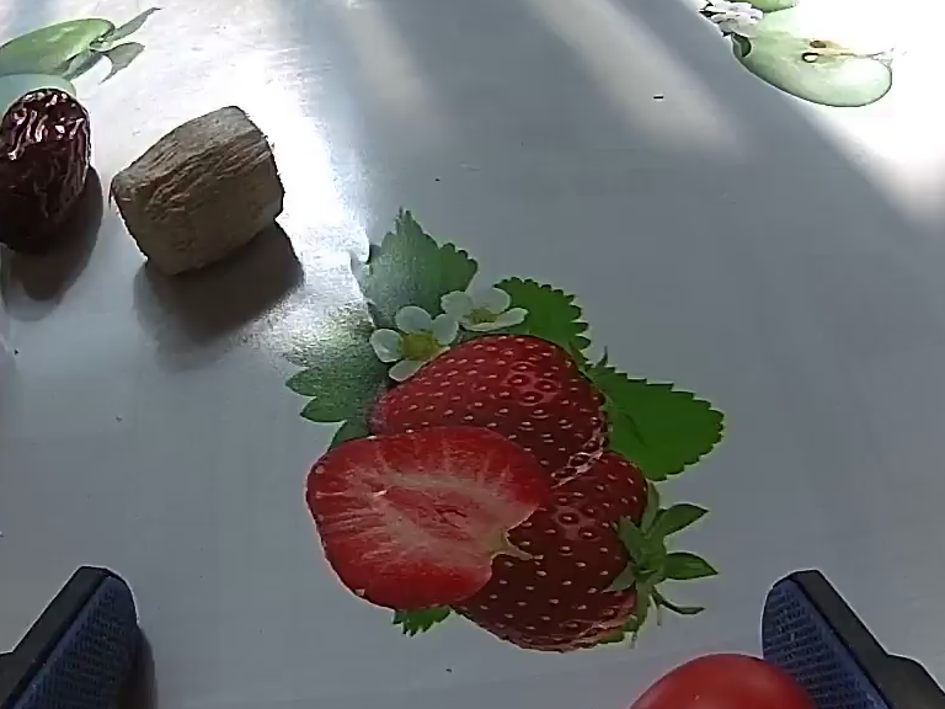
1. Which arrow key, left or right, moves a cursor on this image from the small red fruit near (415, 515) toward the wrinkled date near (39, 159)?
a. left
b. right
a.
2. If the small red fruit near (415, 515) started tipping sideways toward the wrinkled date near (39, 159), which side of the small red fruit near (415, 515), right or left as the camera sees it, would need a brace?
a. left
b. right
a.
